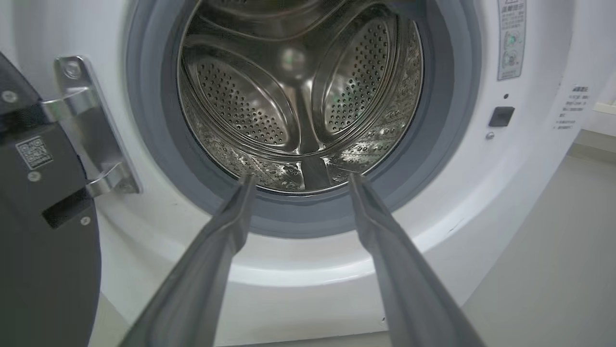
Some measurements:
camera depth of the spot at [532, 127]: 0.25 metres
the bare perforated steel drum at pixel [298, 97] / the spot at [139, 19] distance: 0.46 metres
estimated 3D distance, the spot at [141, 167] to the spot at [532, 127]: 0.43 metres
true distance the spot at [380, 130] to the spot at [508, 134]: 0.35 metres
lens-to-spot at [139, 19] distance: 0.18 metres
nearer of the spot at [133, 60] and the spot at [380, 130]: the spot at [133, 60]
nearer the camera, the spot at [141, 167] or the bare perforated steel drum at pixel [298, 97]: the spot at [141, 167]
